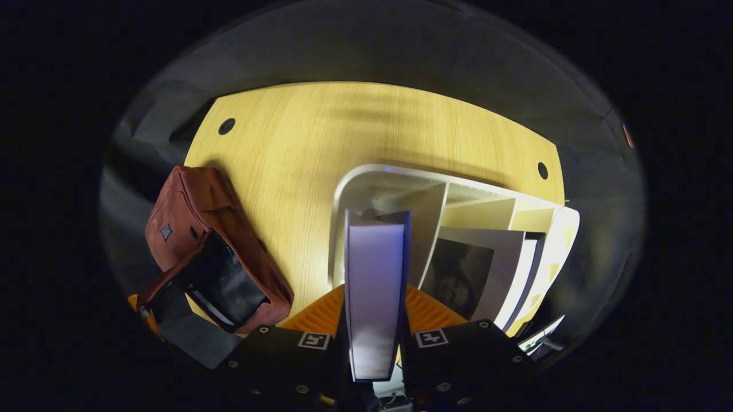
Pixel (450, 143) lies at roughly 31.8 centimetres from the camera.
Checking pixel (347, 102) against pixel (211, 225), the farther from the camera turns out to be pixel (347, 102).
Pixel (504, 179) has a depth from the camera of 32.0 centimetres.
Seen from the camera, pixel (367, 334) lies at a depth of 9.6 centimetres.
